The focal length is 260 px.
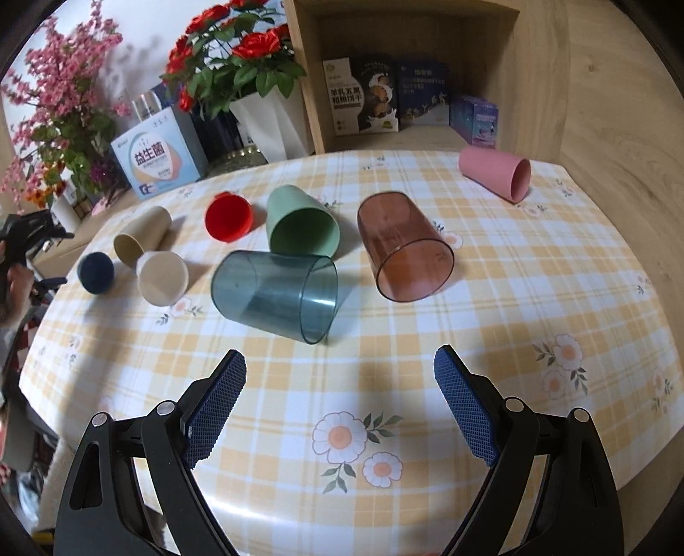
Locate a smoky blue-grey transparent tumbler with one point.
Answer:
[275,294]

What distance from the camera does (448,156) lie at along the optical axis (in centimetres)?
43.6

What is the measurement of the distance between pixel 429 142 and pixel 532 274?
459mm

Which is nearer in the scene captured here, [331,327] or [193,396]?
[193,396]

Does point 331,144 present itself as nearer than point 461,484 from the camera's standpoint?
No

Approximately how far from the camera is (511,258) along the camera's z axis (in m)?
0.25

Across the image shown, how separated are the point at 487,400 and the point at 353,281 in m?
0.20

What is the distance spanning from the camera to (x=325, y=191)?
15.30 inches

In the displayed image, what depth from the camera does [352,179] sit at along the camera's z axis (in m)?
0.41

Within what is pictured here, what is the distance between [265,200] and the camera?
40.3cm

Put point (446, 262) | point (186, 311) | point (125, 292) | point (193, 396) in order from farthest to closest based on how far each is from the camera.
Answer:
1. point (125, 292)
2. point (186, 311)
3. point (446, 262)
4. point (193, 396)

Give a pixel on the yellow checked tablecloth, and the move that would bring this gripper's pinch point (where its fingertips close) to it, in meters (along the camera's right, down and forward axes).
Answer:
[491, 299], offset (0.145, -0.022, 0.092)

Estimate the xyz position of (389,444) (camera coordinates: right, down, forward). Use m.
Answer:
(0.036, 0.112, 0.158)

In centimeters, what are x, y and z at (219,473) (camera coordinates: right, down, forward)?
(-9.3, 14.8, 15.1)

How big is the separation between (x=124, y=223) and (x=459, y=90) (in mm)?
982

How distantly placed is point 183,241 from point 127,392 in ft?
0.82

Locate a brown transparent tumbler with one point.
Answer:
(404,250)

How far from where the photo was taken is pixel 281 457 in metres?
0.16

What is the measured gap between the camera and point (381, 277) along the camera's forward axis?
210 mm

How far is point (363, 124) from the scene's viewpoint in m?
0.61
